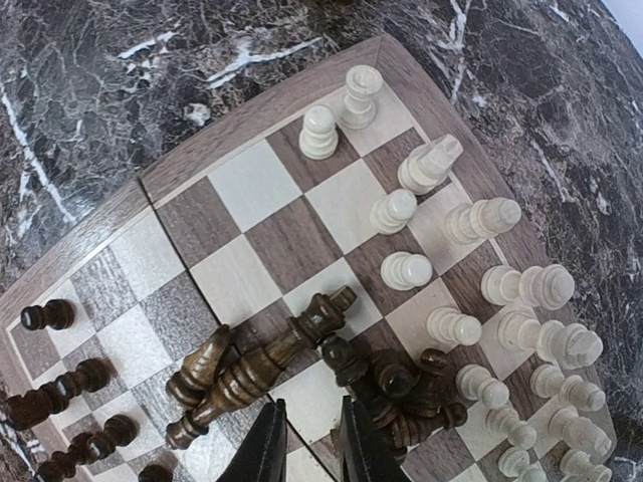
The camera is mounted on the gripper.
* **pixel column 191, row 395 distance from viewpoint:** 12 cm
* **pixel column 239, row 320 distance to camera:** 14 cm
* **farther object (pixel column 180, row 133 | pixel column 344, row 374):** Pixel column 180, row 133
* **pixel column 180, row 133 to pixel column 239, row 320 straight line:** 11 cm
